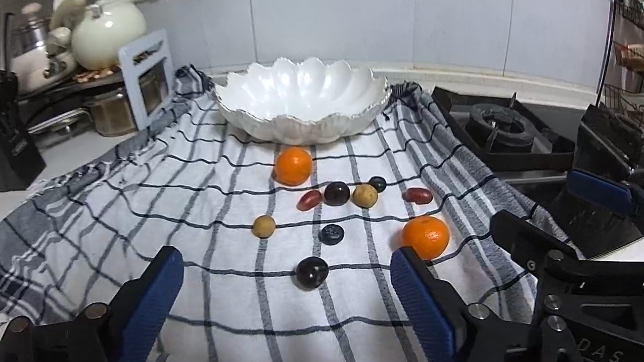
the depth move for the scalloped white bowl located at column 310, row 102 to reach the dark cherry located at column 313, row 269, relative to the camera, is closer
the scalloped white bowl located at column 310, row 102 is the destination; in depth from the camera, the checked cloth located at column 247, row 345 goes farther
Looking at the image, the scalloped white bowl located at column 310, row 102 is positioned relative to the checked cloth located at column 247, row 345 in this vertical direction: up.
